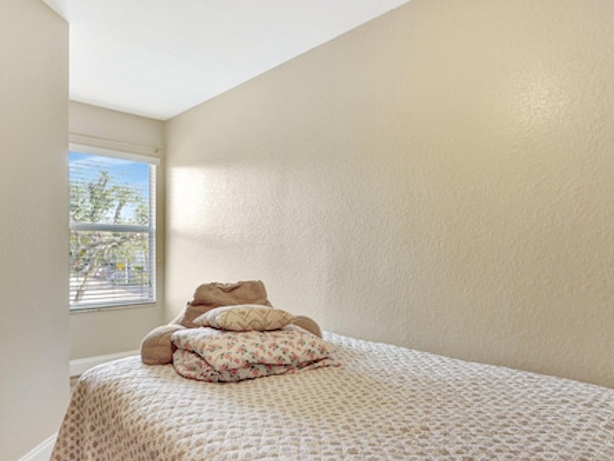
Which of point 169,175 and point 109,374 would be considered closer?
point 109,374

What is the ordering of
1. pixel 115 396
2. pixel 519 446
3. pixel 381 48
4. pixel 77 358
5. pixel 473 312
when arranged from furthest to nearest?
pixel 77 358 → pixel 381 48 → pixel 473 312 → pixel 115 396 → pixel 519 446

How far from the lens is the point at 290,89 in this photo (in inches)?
113

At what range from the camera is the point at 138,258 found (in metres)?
4.09

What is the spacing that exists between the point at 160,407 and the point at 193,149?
9.59ft

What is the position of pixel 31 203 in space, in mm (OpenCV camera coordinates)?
(-1399, -132, 2156)

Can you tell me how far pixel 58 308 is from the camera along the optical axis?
93.2 inches

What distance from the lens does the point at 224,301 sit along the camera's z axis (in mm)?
2093

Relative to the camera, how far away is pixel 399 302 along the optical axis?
217 centimetres

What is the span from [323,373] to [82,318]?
2909 millimetres

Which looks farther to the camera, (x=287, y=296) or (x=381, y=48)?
(x=287, y=296)

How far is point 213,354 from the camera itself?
1.56 metres

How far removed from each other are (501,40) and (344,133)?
936 millimetres

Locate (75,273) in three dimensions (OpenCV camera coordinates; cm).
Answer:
(-202, 38, 367)

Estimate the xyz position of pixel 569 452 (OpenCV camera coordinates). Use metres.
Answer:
(0.61, 0.52, 0.95)

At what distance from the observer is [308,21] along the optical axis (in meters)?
2.40

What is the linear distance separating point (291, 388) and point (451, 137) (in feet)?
4.40

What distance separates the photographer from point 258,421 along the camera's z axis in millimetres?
1145

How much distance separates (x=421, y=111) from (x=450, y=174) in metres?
0.37

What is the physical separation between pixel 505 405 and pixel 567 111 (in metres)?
1.12

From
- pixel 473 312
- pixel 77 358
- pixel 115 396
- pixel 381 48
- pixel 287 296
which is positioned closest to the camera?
pixel 115 396

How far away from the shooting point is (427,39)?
6.91 ft

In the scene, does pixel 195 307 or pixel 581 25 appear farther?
pixel 195 307
